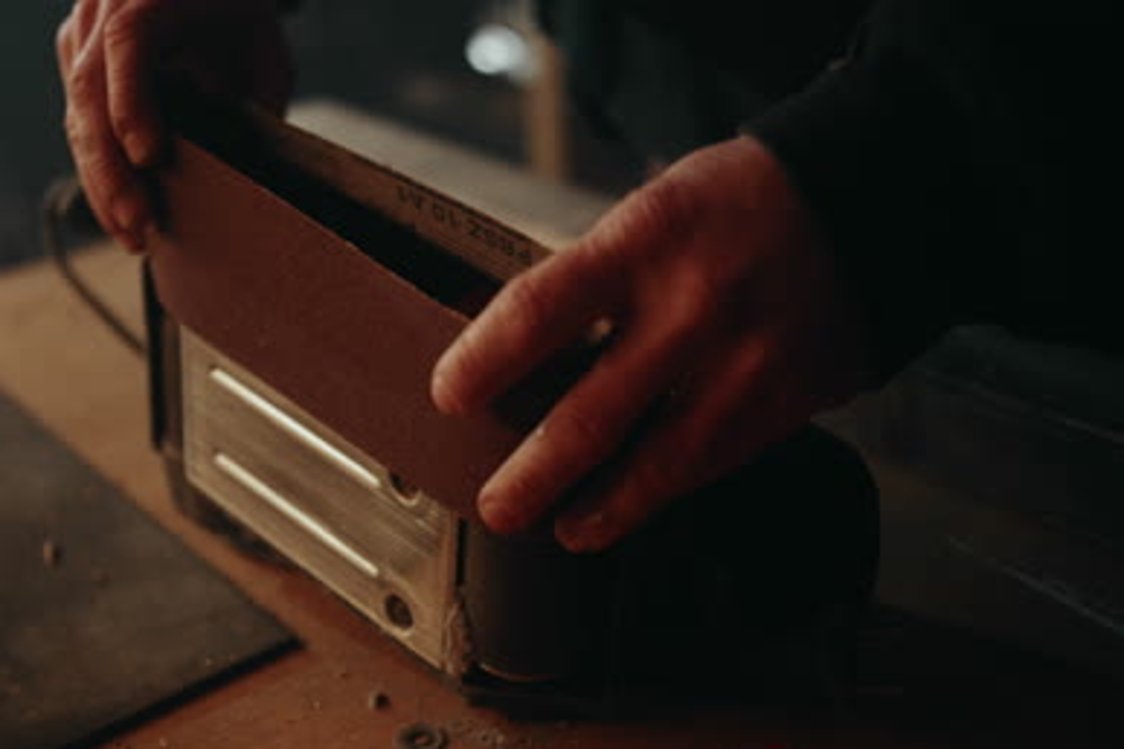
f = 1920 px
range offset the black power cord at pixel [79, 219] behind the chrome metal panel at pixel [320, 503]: 14.5 cm
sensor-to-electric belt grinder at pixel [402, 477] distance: 57.2 cm
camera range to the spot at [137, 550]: 69.2 cm
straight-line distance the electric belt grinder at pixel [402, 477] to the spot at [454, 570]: 3.3 cm
